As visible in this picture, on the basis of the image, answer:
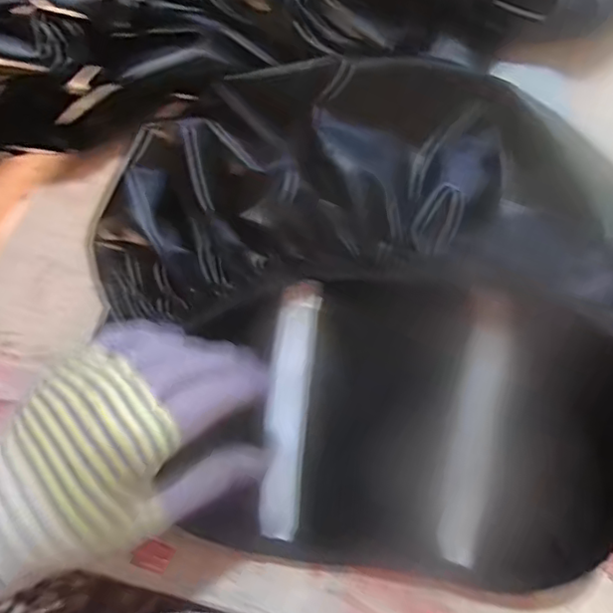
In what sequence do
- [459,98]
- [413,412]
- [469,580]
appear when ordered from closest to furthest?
1. [469,580]
2. [413,412]
3. [459,98]

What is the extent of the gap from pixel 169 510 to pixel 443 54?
379mm

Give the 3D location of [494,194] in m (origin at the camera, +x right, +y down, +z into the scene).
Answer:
(0.128, -0.076, 0.435)

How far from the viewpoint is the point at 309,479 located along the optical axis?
0.387 metres

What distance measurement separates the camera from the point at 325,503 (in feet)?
1.261

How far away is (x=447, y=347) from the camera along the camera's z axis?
40.1 cm

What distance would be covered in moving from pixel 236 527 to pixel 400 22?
14.54 inches

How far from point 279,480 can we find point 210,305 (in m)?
0.118

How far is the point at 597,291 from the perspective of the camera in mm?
360

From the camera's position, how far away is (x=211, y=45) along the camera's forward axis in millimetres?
444

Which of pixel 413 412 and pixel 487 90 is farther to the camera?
pixel 487 90

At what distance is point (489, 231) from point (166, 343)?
22.5cm

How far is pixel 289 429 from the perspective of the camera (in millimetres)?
393

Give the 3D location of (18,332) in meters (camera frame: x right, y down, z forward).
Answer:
(-0.199, 0.019, 0.428)

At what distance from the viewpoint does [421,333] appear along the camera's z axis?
15.96 inches

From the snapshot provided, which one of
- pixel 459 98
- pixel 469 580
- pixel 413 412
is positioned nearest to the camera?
pixel 469 580

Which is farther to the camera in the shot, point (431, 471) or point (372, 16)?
point (372, 16)

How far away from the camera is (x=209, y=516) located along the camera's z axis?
1.229 ft

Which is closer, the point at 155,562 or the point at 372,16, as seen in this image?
the point at 155,562

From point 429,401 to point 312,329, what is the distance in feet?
0.290

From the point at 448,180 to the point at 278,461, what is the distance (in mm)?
214

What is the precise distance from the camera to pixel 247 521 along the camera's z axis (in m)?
0.377

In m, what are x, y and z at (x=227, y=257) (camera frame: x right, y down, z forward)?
(-0.049, -0.030, 0.392)
